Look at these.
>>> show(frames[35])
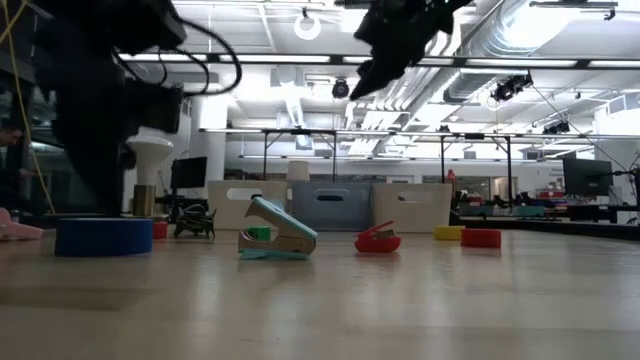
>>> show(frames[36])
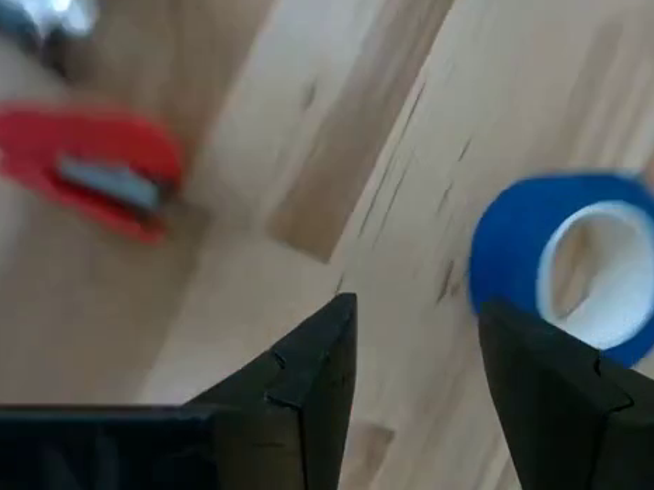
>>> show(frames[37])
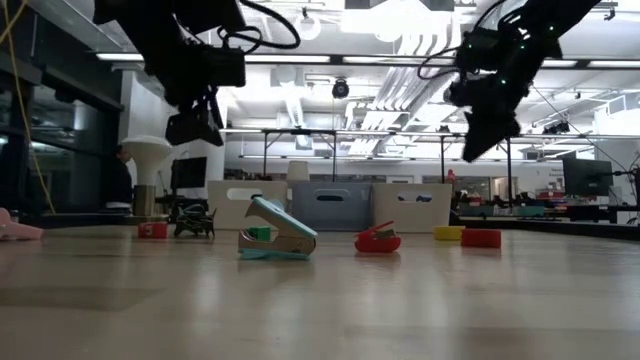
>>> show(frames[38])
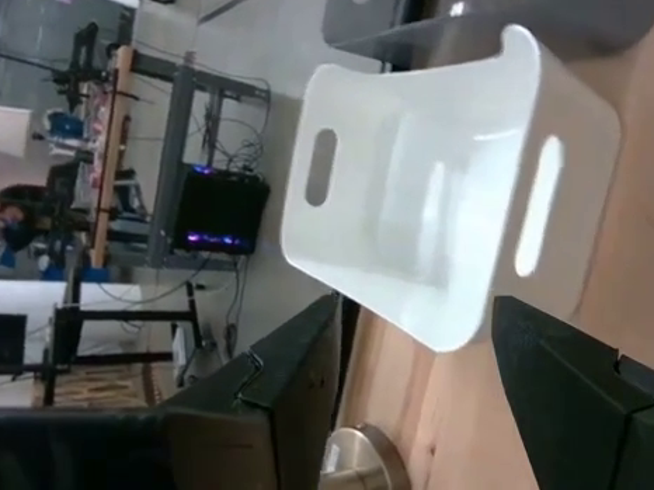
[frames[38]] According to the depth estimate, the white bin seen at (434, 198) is 32 centimeters from the camera.
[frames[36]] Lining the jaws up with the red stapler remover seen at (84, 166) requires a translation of 8 centimeters left and 4 centimeters up.
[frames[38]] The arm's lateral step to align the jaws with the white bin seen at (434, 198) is 3 centimeters right.
